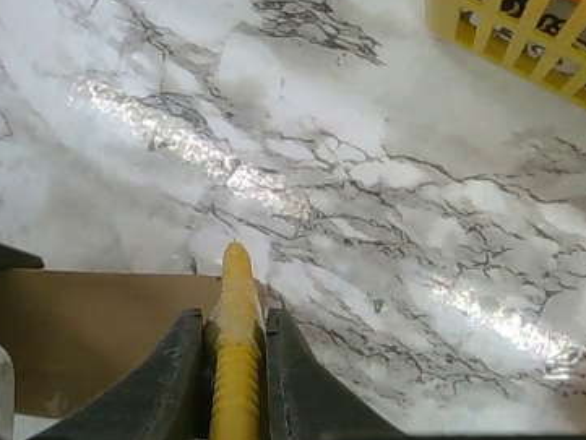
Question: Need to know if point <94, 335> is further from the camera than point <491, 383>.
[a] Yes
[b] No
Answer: [b] No

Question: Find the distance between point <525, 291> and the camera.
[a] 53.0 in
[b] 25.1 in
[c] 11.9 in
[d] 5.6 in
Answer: [c] 11.9 in

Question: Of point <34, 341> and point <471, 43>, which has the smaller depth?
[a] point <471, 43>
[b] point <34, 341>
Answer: [b] point <34, 341>

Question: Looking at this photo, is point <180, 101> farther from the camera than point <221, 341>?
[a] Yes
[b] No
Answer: [a] Yes

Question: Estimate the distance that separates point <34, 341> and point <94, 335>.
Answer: 0.9 in

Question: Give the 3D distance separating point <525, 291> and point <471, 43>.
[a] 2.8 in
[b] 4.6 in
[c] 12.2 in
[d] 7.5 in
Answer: [b] 4.6 in

